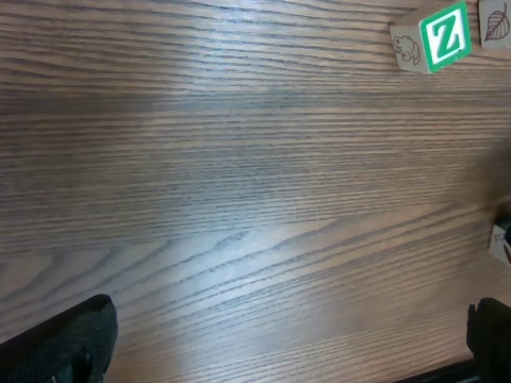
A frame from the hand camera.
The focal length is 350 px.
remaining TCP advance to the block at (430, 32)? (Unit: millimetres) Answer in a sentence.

Depth-wise, along the approach, the block at (430, 32) lies in front of the fingers by 137 millimeters.

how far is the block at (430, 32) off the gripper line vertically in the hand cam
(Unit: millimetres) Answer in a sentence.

In the wrist view, the vertical jog that puts the tool tip in line with the block at (430, 32) is 68 millimeters up.

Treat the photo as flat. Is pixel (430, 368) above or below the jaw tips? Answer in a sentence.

Pixel (430, 368) appears below the jaw tips in the photo.

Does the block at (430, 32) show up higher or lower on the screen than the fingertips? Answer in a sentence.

In the image, the block at (430, 32) appears higher than the fingertips.

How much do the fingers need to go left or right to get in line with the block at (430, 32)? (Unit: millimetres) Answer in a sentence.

The lateral offset of the block at (430, 32) from the gripper fingertips is 77 millimeters to the right.

